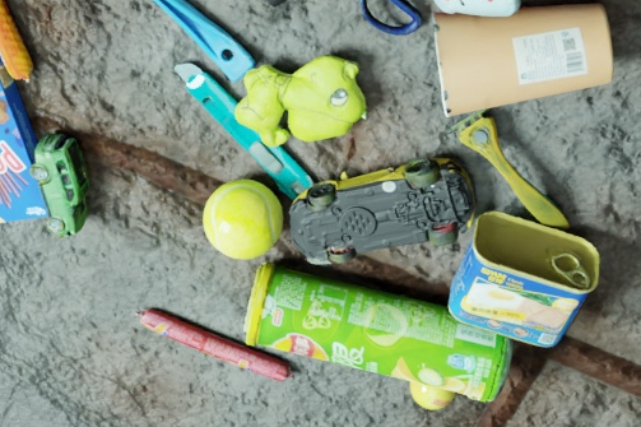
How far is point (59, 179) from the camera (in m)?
0.966
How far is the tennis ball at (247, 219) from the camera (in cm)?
95.7
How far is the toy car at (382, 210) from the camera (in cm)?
94.5
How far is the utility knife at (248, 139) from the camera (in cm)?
95.1
